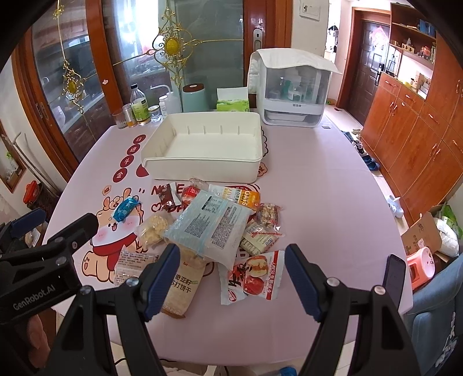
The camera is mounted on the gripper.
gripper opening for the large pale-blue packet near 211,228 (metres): 0.120
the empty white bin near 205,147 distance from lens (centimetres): 54.6
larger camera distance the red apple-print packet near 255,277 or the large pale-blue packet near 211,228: large pale-blue packet
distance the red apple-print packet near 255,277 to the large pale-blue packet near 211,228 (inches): 4.5
